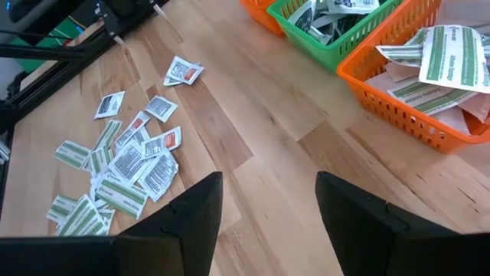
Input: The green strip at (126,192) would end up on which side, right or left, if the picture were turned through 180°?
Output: right
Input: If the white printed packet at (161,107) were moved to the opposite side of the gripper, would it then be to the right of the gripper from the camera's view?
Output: yes
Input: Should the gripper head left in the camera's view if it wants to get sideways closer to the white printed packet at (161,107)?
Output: yes
